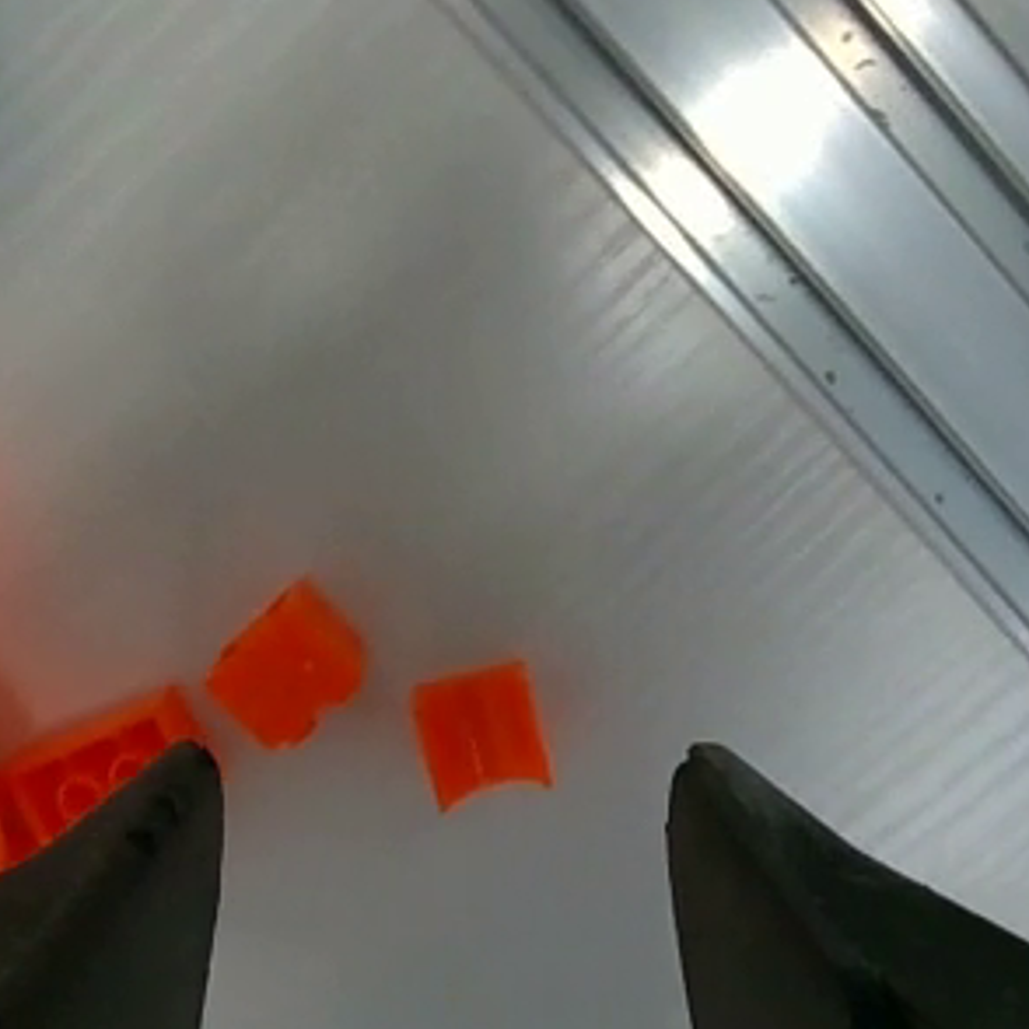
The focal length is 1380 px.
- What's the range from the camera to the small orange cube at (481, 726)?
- 7.3 in
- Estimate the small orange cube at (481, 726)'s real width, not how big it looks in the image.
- 0.6 in
